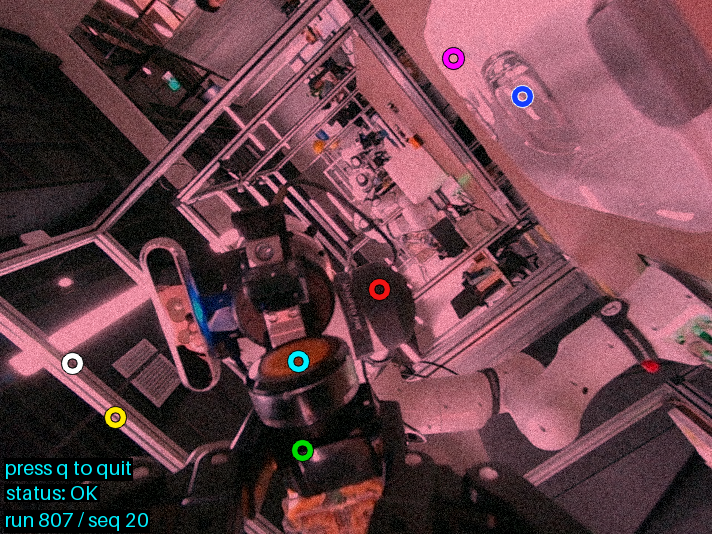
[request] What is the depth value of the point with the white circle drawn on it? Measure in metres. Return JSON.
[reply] {"result_m": 1.00}
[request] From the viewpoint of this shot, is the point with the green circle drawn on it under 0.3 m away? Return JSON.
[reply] {"result": true}
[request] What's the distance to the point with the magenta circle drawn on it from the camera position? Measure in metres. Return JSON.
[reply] {"result_m": 0.42}
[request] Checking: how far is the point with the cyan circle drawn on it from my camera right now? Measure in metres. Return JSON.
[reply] {"result_m": 0.14}
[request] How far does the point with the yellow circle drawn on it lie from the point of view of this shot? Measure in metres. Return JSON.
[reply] {"result_m": 1.01}
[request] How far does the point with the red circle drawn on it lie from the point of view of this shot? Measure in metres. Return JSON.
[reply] {"result_m": 0.31}
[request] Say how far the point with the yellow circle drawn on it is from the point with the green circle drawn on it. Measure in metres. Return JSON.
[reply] {"result_m": 1.08}
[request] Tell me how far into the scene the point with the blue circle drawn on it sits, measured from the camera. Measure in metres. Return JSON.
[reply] {"result_m": 0.34}
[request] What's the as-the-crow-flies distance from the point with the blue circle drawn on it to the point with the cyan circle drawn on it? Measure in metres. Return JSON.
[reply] {"result_m": 0.30}
